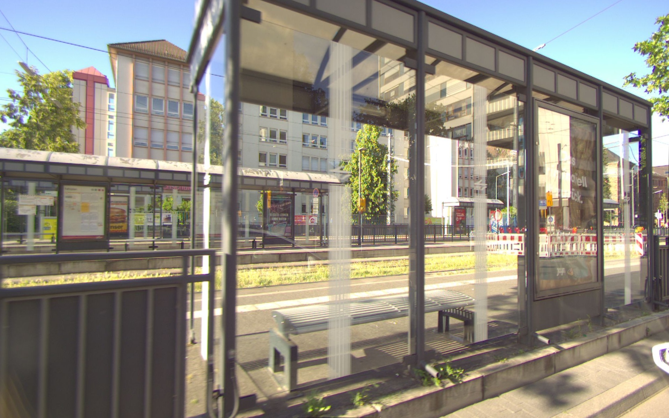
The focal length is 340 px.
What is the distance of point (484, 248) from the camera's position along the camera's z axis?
114 inches

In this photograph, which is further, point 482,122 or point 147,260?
point 147,260

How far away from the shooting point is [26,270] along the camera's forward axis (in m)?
8.57

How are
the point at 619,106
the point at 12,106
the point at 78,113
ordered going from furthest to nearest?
1. the point at 78,113
2. the point at 12,106
3. the point at 619,106

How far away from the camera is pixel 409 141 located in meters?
2.48

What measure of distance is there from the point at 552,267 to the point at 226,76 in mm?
3451

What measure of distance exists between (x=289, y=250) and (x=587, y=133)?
31.6 ft

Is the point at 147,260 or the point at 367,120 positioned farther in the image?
the point at 147,260

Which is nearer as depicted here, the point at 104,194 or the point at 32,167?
the point at 32,167

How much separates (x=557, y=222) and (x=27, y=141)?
44.0 meters

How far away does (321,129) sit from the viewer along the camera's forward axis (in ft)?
7.05

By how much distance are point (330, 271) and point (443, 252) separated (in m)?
7.12

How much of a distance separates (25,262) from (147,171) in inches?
151

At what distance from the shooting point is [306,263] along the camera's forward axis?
1151cm

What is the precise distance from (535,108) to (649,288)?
3243 millimetres

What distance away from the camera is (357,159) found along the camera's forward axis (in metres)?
44.2

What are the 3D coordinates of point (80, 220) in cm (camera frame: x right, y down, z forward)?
(-860, 28, 1149)

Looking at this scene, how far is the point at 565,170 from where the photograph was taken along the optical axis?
3580mm

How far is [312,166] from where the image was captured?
1988 inches

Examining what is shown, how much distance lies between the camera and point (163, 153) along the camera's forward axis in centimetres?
3516

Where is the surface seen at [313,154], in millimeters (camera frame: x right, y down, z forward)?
(-3480, -8022, 50335)

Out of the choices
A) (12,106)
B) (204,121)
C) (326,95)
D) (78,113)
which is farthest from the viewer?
(78,113)

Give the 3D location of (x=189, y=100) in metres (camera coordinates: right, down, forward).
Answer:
(-1.34, -0.97, 3.11)
